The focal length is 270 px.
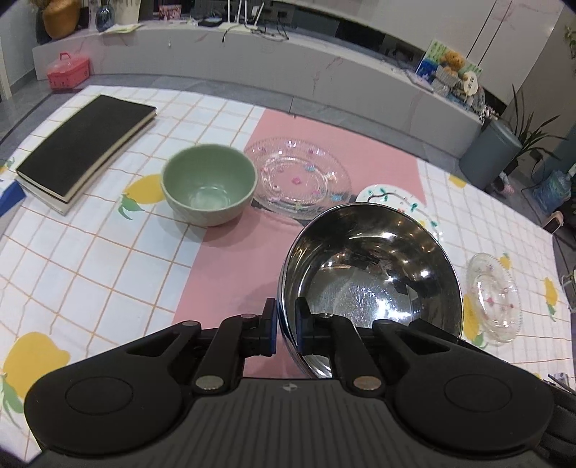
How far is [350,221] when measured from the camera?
7.08 inches

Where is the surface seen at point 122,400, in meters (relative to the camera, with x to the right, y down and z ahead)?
(-0.039, 0.037, 0.046)

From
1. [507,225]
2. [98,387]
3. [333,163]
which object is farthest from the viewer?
[507,225]

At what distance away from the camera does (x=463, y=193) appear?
44.8cm

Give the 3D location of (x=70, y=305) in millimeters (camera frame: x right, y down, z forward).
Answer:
(-214, 63, 193)

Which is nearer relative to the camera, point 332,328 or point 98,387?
point 98,387

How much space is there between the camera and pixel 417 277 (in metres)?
0.183

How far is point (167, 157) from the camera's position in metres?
0.321

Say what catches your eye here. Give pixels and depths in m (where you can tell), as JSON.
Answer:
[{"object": "clear glass plate", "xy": [299, 176]}, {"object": "red case", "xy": [68, 70]}, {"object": "low grey bench", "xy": [252, 58], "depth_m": 1.125}, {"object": "shiny steel bowl", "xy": [374, 274], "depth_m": 0.192}, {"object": "grey bin", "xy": [491, 153], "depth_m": 1.119}, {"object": "green bowl", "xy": [209, 182], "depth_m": 0.290}]

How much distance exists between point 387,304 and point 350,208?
7.6cm

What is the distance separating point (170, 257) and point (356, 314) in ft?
0.604

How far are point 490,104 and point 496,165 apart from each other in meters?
0.543

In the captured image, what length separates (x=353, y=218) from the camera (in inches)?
7.06

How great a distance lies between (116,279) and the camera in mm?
222

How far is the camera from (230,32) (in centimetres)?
100.8

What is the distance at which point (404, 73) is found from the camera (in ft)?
4.002

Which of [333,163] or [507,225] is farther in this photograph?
[507,225]

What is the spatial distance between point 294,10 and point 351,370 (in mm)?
1646
